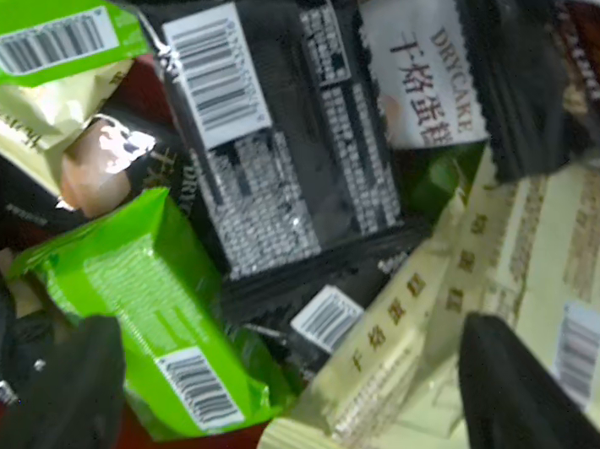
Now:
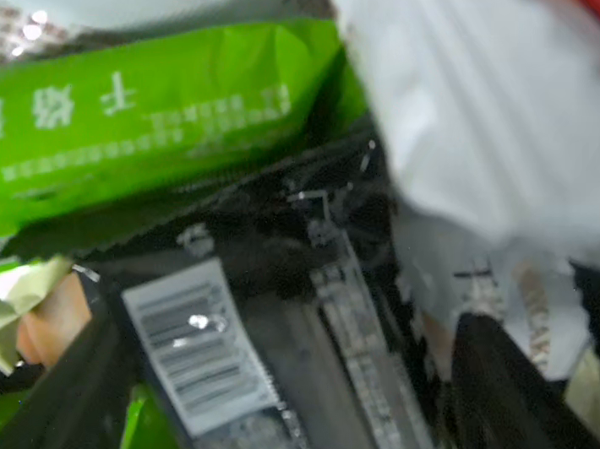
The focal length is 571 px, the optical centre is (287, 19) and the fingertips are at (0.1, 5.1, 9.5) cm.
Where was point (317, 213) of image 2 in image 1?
out of view
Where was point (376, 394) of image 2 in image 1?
[343, 120]
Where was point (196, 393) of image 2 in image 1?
[211, 111]
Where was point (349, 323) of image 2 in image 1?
[325, 59]
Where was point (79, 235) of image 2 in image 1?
out of view
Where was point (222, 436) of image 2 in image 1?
[228, 150]
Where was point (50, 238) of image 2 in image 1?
out of view
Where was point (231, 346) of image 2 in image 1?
[240, 71]
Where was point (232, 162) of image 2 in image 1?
out of view
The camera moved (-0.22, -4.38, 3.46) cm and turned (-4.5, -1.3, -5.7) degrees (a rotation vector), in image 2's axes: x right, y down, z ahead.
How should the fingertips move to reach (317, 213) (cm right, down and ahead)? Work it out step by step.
Match in image 1: out of view, so can't triangulate
Depth by eye ≈ 7.9 cm
Right of the camera ≈ 0.4 cm
Down from the camera ≈ 2.5 cm
From the fingertips = (right, down, depth) − fingertips = (0.4, 2.5, 7.9) − (0.1, 5.1, 9.5) = (0.3, -2.6, -1.6) cm
Between the fingers? no
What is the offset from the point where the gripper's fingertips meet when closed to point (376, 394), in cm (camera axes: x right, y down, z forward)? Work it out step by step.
Match in image 1: (343, 120)
Lens distortion: small
With the camera's turn undone = (343, 120) rotated by (4.5, 1.3, 5.7) degrees = (347, 80)
Parallax in y = 80 − 394 = -314 px
Pixels from centre = 80 − 19 = 61 px
Depth = (focal length × move down − pixels from centre × move ahead) / parallax = (571 × (-4.38) − 61 × 3.46) / (-314) = (-2500.98 − 211.06) / (-314) = -2712.04 / (-314) = 8.6 cm
Right of the camera ≈ 1.4 cm
Down from the camera ≈ 5.3 cm
From the fingertips = (right, down, depth) − fingertips = (1.4, 5.3, 8.6) − (0.1, 5.1, 9.5) = (1.3, 0.2, -0.9) cm
Between the fingers? yes
